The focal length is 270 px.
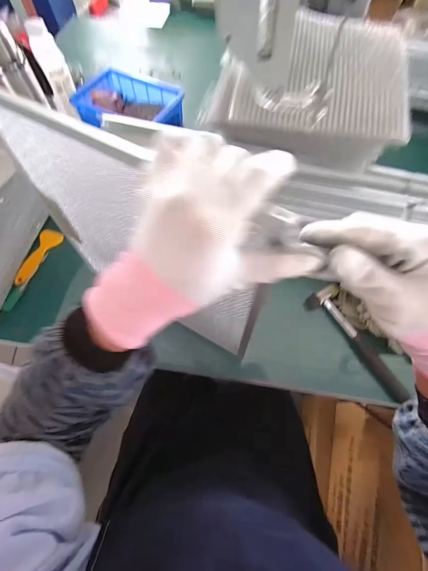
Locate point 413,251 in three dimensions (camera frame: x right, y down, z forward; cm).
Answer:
(12.6, -2.2, 16.8)

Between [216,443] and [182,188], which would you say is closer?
[182,188]

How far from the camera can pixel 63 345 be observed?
0.658 ft

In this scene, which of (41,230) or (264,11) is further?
(41,230)

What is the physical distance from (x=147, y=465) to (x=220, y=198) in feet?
1.629

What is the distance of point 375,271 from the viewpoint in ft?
0.565

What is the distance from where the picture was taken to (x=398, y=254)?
172mm

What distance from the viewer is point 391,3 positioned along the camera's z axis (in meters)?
1.702

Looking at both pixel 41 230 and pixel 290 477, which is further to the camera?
pixel 41 230

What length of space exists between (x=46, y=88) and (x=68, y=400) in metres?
0.709

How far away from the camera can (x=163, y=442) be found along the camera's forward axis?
485 millimetres

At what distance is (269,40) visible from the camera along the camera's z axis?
9.37 inches

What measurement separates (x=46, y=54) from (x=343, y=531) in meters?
1.369

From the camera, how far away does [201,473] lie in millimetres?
482

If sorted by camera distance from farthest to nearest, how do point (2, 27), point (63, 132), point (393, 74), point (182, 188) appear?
1. point (393, 74)
2. point (2, 27)
3. point (63, 132)
4. point (182, 188)

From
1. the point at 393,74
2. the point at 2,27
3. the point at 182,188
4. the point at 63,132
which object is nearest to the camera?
the point at 182,188

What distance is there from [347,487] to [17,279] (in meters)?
0.971

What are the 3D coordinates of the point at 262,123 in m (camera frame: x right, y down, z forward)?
(0.089, -0.296, 0.486)

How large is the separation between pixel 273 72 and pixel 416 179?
0.445m

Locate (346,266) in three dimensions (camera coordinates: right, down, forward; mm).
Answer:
(87, -12, 175)

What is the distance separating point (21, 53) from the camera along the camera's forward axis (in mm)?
501

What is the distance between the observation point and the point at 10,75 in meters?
0.501

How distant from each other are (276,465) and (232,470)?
0.270 ft
